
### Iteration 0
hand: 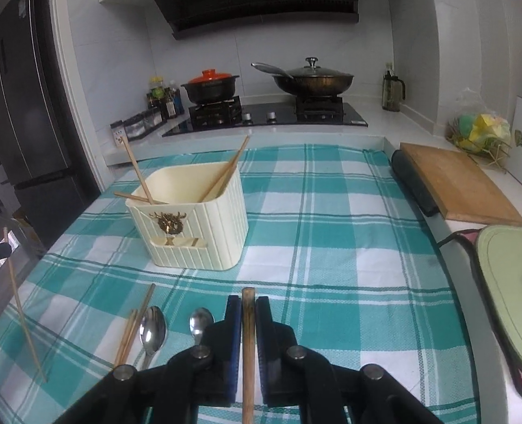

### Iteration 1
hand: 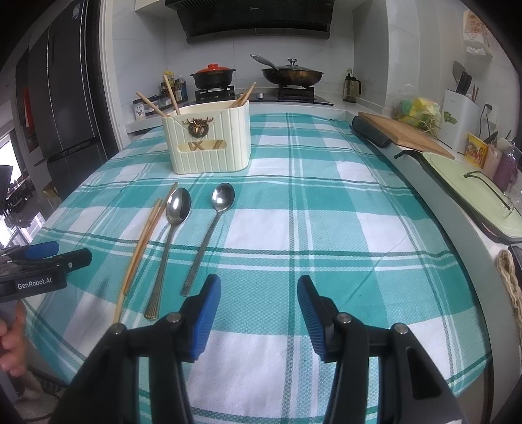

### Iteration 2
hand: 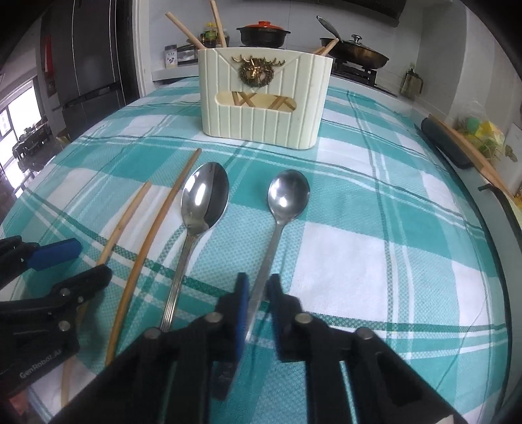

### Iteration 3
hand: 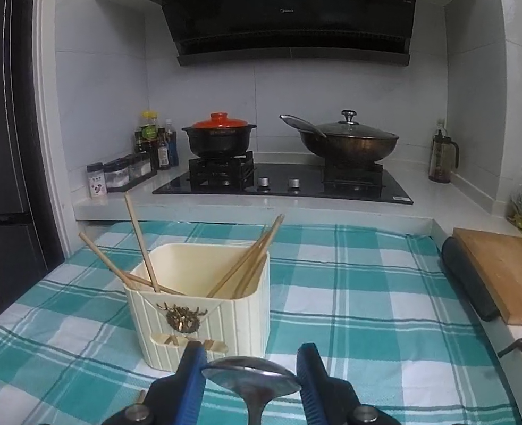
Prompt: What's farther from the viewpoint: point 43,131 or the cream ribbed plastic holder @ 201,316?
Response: Point 43,131.

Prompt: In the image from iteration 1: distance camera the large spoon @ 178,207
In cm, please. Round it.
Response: 27 cm.

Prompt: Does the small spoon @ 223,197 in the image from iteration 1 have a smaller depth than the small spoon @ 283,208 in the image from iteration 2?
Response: No.

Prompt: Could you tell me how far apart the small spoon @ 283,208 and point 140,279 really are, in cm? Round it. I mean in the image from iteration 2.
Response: 12 cm.

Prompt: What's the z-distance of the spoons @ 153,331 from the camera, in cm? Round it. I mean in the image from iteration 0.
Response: 27 cm.

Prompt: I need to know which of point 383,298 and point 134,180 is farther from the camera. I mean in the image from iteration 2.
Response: Point 134,180.

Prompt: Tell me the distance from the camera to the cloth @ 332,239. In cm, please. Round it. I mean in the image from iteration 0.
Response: 40 cm.

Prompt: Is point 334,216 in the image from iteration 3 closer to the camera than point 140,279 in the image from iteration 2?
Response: No.

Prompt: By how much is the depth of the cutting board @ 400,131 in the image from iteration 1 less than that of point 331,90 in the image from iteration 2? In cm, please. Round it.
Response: 10 cm.

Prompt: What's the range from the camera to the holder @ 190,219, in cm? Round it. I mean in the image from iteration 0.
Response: 32 cm.

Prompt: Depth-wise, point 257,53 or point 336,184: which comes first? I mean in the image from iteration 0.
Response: Point 336,184.

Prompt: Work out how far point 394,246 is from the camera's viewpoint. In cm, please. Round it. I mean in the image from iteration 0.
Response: 37 cm.

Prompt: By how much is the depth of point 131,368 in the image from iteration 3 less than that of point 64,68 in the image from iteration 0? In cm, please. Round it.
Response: 21 cm.

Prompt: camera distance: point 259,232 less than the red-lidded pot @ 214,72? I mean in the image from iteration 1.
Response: Yes.

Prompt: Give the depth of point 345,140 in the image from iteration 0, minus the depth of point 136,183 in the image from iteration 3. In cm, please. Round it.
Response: -38 cm.

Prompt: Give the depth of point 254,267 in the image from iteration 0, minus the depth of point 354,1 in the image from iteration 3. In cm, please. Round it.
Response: -53 cm.

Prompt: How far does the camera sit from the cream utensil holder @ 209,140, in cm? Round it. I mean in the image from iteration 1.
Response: 33 cm.

